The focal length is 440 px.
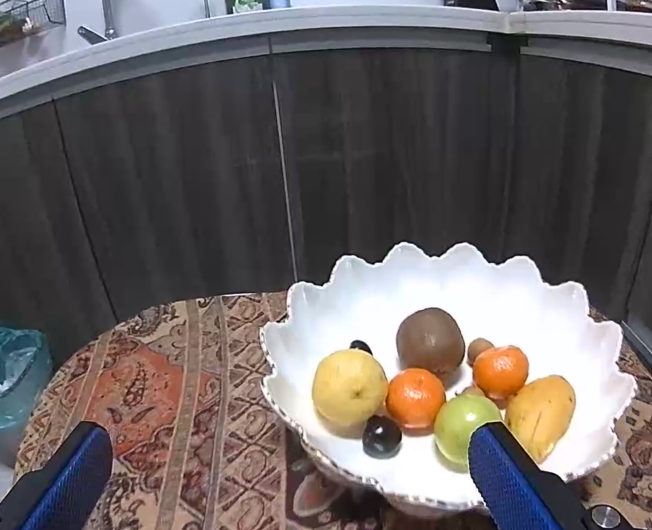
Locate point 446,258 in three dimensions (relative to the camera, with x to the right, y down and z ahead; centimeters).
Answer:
(11.9, -0.7, 41.9)

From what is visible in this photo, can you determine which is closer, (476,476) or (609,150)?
(476,476)

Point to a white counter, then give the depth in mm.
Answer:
(366, 15), 632 mm

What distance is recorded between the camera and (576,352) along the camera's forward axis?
31.5cm

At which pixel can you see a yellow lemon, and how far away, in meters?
(348, 390), 0.277 meters

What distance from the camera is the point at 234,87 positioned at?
2.228 ft

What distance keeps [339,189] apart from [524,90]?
1.291 ft

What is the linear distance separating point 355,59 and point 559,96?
34.2cm

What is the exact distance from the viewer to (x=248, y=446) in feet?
0.99

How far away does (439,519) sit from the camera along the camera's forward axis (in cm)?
24.1

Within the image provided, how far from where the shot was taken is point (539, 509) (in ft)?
0.23

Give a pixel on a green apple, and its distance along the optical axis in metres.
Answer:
[461, 425], 0.257 metres

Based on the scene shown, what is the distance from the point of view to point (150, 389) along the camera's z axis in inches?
13.98

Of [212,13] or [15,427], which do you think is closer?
[15,427]

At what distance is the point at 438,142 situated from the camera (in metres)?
0.77

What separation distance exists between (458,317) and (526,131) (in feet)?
1.59

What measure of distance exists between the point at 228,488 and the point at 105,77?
682mm

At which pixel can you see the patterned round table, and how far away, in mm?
(224, 528), 238 mm

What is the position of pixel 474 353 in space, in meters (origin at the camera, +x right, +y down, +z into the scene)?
(0.126, 0.073, 0.347)

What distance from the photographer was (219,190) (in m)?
0.76

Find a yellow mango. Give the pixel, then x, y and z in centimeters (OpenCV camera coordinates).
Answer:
(542, 413), at (15.2, 9.9, 26.3)

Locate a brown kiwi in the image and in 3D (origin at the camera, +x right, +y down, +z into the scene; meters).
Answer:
(429, 340), at (0.081, 0.058, 0.328)

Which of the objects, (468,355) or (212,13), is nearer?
(468,355)
